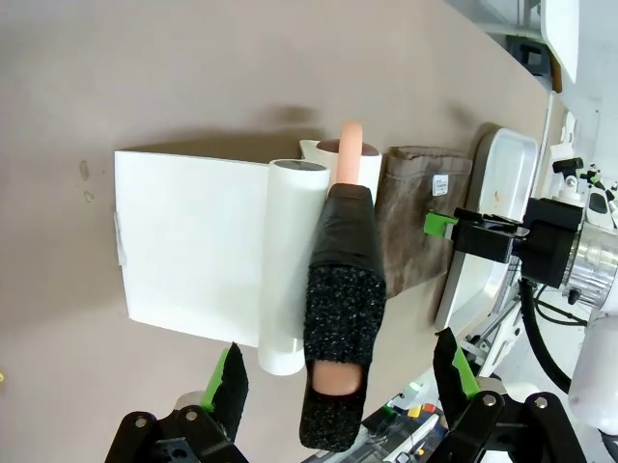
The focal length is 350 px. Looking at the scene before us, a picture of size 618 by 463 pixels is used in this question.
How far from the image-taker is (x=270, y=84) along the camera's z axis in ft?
0.68

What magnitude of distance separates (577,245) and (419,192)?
0.565 feet

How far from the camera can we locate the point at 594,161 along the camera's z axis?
2.33m

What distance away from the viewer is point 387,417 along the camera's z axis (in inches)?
30.87

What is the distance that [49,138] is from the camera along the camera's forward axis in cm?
13.4

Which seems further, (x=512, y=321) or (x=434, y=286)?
(x=512, y=321)

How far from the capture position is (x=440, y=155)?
355mm

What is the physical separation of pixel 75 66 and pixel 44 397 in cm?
20.3

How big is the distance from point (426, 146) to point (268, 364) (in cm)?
27.9

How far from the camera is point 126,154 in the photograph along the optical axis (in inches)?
6.28

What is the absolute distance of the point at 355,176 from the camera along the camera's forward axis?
190 mm

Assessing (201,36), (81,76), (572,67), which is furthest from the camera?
(572,67)

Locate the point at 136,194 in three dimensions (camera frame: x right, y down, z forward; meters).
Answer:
(-0.089, -0.022, 0.166)

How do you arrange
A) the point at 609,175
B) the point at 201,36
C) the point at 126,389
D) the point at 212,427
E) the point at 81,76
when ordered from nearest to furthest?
the point at 212,427, the point at 81,76, the point at 201,36, the point at 126,389, the point at 609,175

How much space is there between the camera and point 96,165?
0.16 metres

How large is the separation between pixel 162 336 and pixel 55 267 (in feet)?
0.29

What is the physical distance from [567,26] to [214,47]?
110.2cm

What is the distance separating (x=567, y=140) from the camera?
1725 millimetres

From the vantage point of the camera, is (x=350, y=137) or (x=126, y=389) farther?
(x=126, y=389)

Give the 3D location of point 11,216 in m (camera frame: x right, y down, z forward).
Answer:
(-0.150, -0.010, 0.131)

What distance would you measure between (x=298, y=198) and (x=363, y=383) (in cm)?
7.5

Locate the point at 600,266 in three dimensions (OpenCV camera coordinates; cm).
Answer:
(27.3, 2.8, 24.7)

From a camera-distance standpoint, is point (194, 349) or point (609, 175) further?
point (609, 175)
